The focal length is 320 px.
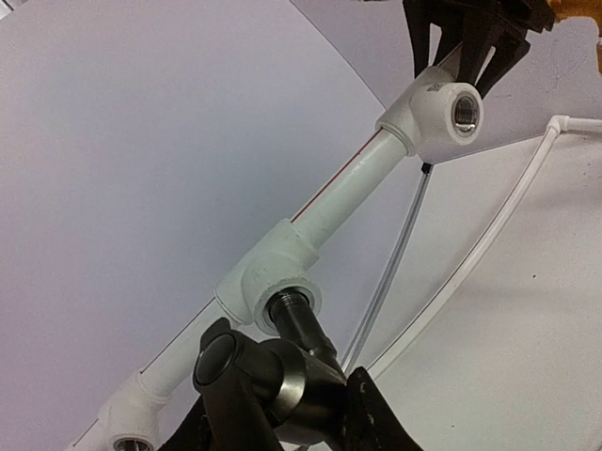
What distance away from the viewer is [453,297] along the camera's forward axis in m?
0.505

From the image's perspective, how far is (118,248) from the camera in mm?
418

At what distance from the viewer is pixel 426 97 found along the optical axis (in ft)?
0.564

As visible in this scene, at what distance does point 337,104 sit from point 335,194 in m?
0.577

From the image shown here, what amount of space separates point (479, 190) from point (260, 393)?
70.6cm

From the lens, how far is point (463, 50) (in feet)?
0.534

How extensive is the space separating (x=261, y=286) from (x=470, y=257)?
1.618 feet

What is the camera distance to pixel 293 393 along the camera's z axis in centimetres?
7.4

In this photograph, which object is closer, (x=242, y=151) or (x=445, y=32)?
(x=445, y=32)

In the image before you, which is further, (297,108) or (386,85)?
(386,85)

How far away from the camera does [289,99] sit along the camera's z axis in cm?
62.8

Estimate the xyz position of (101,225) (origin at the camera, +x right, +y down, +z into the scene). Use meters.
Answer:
(-0.278, 0.008, 0.408)

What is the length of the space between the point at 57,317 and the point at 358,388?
17.77 inches

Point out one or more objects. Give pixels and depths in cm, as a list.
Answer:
- white tee socket [267,283]: 16.2 cm
- black faucet [291,371]: 8.0 cm

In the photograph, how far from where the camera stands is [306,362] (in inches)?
3.26

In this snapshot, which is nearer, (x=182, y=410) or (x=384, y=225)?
(x=182, y=410)

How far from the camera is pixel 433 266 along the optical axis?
59.5 cm

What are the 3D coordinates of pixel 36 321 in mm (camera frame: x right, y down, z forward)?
(-359, 143, 332)
